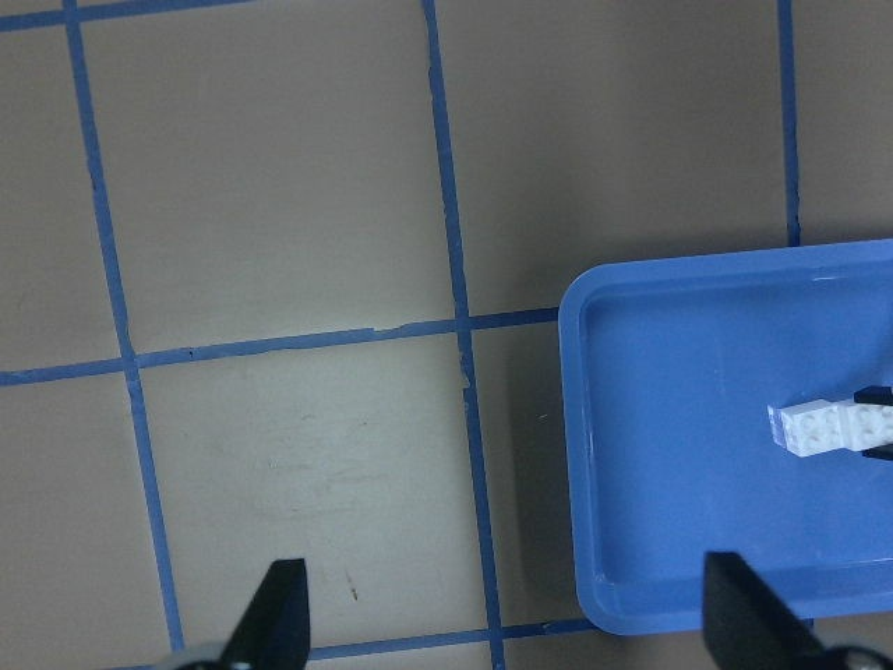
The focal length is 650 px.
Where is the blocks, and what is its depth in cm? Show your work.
Position in the image: (825, 426)
Endpoints: (830, 402), (837, 450)
Span in the image = √((837 - 830)² + (450 - 402)²) = 49 px
Actual span ≈ 3.5 cm
Depth = focal length · actual span / span in the image = 650 · 3.5 / 49 = 46.4 cm
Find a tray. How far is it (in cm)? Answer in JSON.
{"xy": [656, 459], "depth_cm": 47.7}
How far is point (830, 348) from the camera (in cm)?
46.8
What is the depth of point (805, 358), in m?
0.469
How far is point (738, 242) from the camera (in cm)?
46.0
